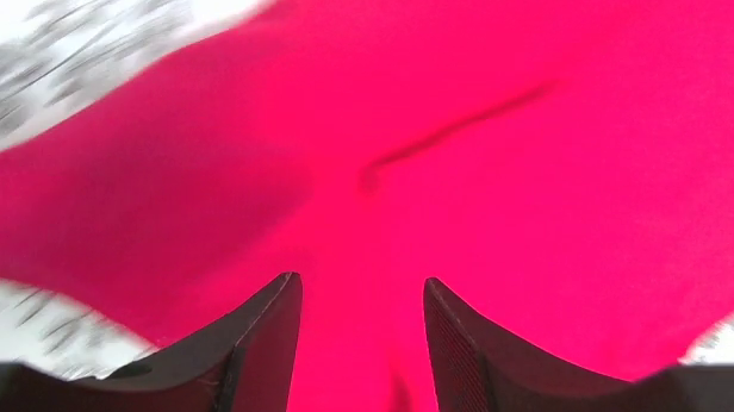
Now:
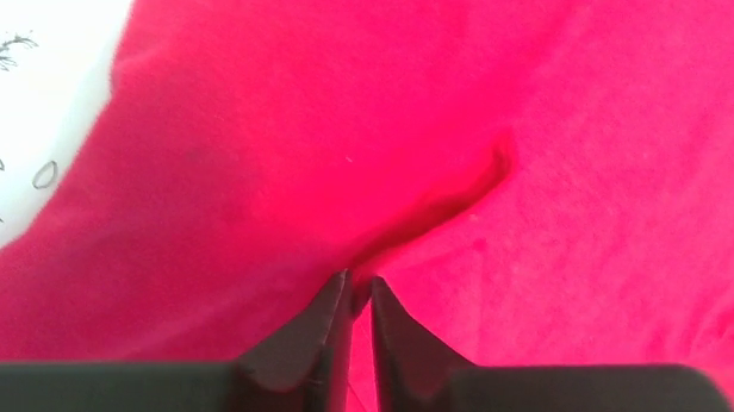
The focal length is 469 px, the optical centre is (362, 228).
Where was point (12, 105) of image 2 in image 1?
out of view
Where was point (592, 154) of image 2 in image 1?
[606, 160]
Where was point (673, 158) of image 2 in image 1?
[662, 190]
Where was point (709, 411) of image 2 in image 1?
on the gripper
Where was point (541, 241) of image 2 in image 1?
[549, 214]
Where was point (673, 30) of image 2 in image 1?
[689, 90]
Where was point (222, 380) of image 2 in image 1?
on the gripper
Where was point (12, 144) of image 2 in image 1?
out of view
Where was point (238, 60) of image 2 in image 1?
out of view
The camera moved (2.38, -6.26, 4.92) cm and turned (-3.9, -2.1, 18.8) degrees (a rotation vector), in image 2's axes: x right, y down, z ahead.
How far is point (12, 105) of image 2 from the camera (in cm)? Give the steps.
Match in image 1: out of view, so can't triangulate
Depth by eye: about 11.8 cm
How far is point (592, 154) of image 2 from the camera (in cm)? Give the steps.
Match in image 1: (606, 160)
Lens distortion: small
Corrected for the turn = (606, 160) rotated by (3.9, 2.1, -18.8) degrees = (591, 45)
Parallax in y = 45 - 154 = -109 px
Pixels from centre = 45 - 228 = -183 px
Depth = (focal length * move down - pixels from centre * move ahead) / parallax = (469 * (-6.26) - (-183) * 4.92) / (-109) = (-2935.94 - (-900.36)) / (-109) = -2035.58 / (-109) = 18.7 cm
